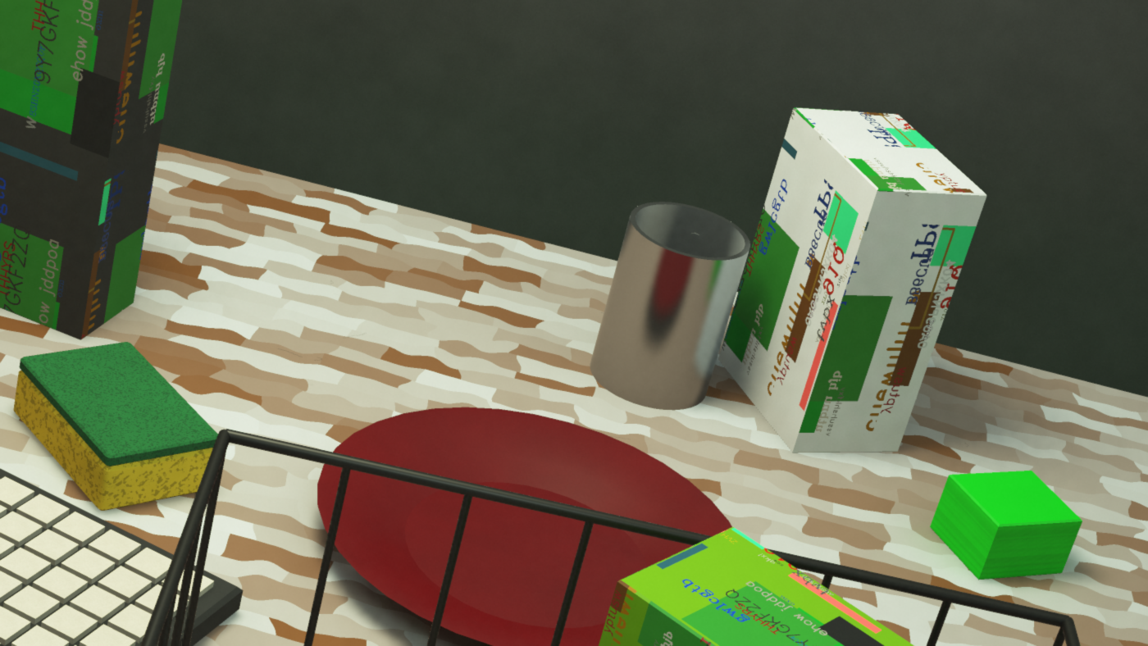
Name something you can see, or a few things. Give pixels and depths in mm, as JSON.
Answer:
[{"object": "block", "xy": [1005, 524], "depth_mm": 1128}, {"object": "plate", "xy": [503, 539], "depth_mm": 1066}]

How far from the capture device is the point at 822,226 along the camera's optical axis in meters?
1.188

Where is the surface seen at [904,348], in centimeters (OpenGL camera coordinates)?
(17.7, -1.4, -120.3)

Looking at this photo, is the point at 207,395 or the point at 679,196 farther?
the point at 679,196

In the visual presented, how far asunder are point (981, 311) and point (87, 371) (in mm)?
712

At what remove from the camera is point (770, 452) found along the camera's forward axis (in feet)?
3.962

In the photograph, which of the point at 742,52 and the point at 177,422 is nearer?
the point at 177,422

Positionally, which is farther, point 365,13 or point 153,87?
point 365,13

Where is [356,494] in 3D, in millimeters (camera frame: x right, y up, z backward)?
(-102, -80, -1051)

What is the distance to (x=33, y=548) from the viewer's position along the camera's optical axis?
0.951 metres

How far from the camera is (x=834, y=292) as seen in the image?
1176mm

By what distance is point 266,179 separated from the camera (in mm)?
1362

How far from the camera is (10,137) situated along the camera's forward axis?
1112 millimetres

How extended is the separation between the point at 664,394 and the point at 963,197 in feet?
0.631

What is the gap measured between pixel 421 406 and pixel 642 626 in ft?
1.406

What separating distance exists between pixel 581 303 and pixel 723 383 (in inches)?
4.04

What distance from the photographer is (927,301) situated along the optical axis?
1.192 meters

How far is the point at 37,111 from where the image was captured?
110.1 centimetres
